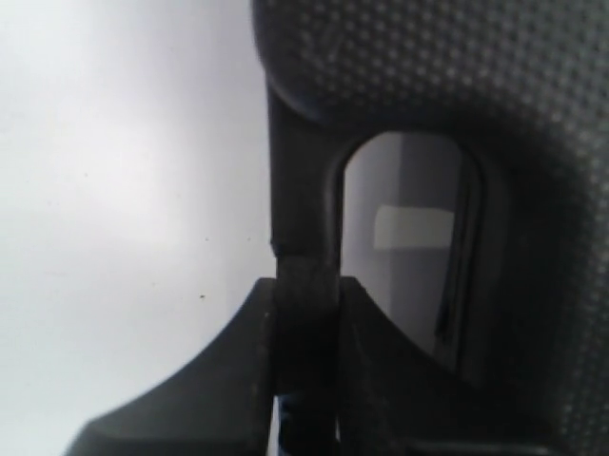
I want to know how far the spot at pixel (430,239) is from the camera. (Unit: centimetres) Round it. 13 centimetres
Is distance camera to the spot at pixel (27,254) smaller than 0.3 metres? yes
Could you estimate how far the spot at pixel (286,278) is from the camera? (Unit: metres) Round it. 0.10 metres
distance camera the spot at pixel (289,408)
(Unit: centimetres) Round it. 11 centimetres
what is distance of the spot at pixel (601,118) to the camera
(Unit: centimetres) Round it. 7 centimetres
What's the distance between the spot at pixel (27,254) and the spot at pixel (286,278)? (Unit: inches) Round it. 4 inches
